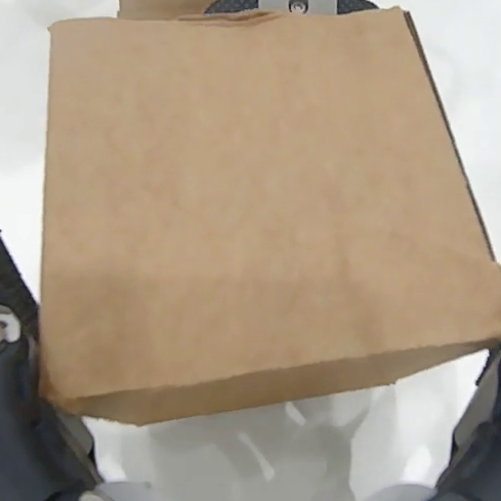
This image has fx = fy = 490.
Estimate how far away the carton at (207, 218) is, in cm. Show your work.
Physical size ≈ 8.2 cm
Opposite edges: (43, 224), (477, 210)
Apparent size = sqrt((477 - 43)^2 + (224 - 210)^2) = 434 px
Depth = focal length * physical size / apparent size = 490 * 8.2 / 434 = 9.3 cm
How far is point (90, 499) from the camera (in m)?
0.061
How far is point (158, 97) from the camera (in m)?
0.101
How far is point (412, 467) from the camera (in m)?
0.150
